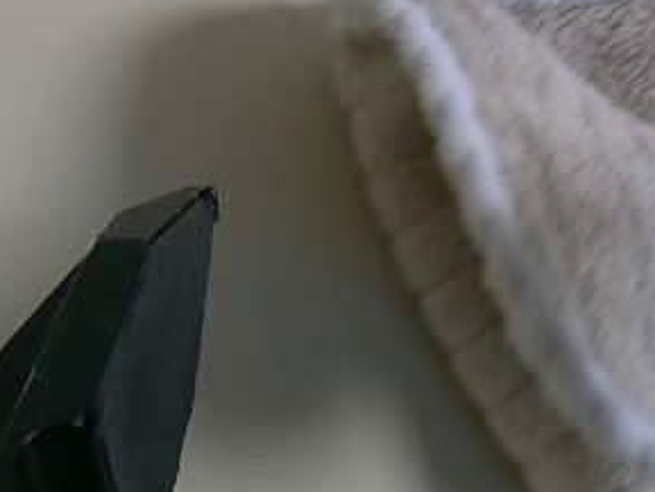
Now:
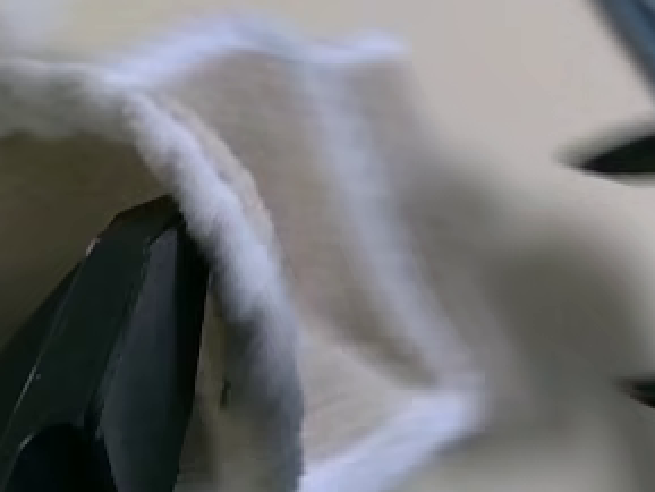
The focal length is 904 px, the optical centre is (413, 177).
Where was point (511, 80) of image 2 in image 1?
out of view
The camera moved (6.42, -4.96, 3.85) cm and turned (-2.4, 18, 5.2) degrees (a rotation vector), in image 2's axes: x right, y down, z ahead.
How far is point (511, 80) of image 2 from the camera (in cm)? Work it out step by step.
Match in image 1: out of view, so can't triangulate
Depth by eye ≈ 35.7 cm
